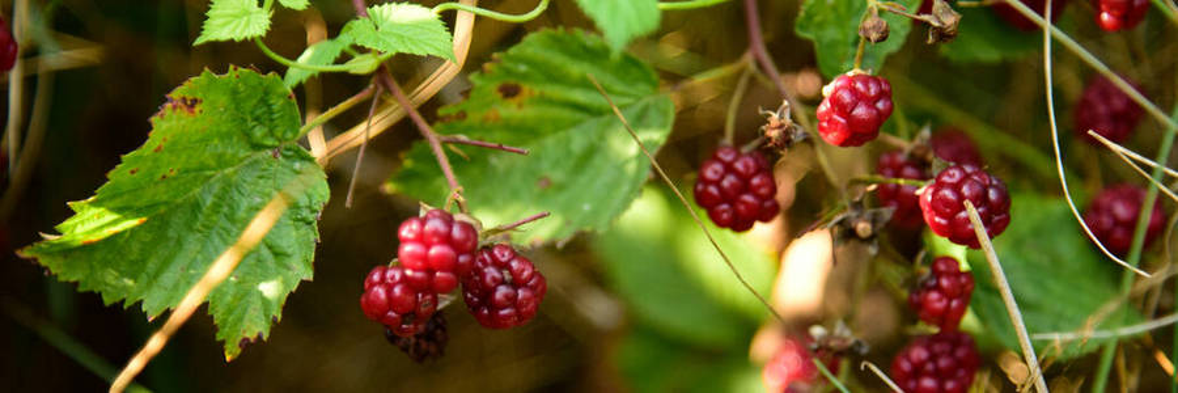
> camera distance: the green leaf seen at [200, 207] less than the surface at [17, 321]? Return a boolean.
true
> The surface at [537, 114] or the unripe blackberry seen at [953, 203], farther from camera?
The surface at [537, 114] is the more distant one.
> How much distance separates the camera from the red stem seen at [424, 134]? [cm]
It's 21.2cm away.
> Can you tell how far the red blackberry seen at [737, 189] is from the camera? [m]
It's roughly 0.223m from the lens.
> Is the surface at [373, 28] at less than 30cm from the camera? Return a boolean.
true
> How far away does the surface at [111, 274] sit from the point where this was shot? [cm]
Depth: 20.9cm.
